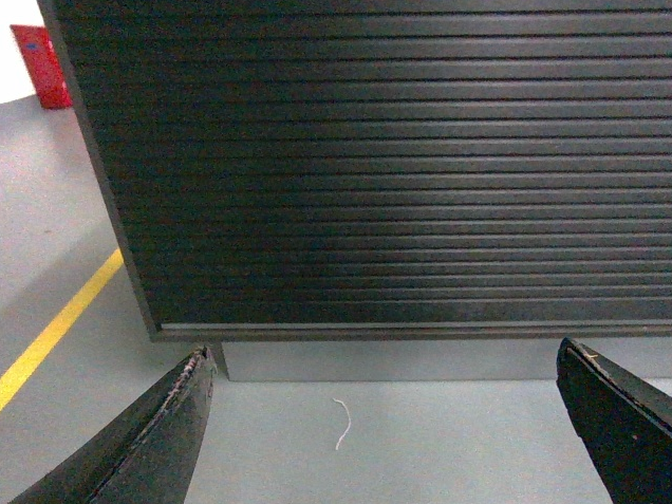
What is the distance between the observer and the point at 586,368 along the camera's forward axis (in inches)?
3.38

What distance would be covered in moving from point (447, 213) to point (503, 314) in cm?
20.3

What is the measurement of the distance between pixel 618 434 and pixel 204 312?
0.658m

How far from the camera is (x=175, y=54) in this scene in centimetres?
49.5

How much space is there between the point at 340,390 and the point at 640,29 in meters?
0.685

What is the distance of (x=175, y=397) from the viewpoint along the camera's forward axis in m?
0.082

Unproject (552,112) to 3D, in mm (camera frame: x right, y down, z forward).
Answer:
(263, -170, 514)

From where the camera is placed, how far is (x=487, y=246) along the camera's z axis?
60.7 centimetres

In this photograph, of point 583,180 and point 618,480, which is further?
point 583,180

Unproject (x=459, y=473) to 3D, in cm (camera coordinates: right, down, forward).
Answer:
(19.1, 34.5, 64.5)

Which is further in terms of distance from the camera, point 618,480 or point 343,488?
point 343,488

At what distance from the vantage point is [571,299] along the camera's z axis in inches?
25.46

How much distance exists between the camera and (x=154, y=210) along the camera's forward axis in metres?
0.594

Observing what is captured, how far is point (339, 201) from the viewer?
578 mm

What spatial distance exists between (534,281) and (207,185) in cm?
49.1

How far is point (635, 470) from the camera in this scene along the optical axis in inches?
2.93

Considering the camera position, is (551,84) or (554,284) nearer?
(551,84)

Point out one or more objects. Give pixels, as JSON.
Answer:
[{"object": "short white thread", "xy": [349, 421]}]
